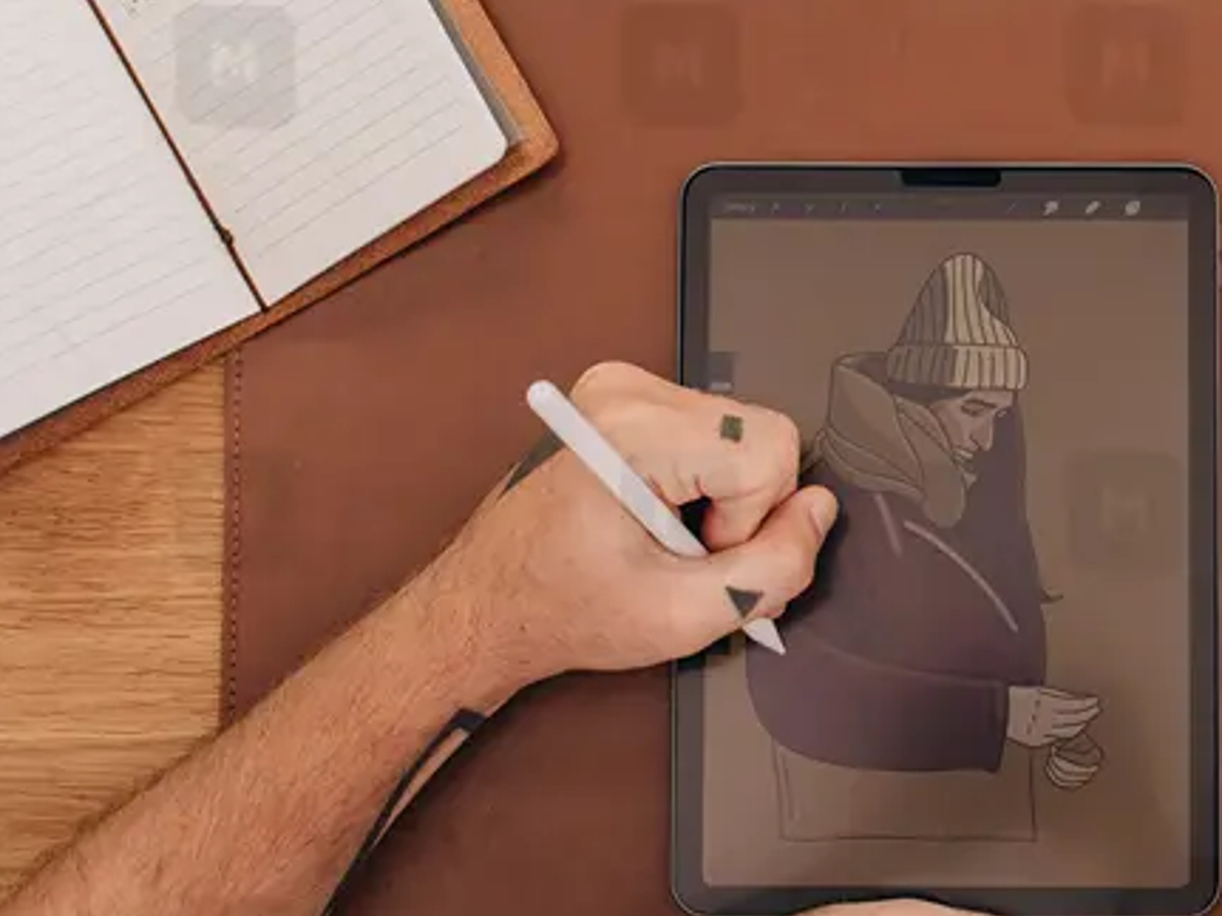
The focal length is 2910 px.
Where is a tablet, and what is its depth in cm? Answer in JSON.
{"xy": [965, 543], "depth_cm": 93.9}
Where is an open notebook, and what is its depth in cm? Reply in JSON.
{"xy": [100, 66], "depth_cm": 94.4}
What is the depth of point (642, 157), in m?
0.95
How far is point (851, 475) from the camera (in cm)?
93.8
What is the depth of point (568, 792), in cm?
94.3
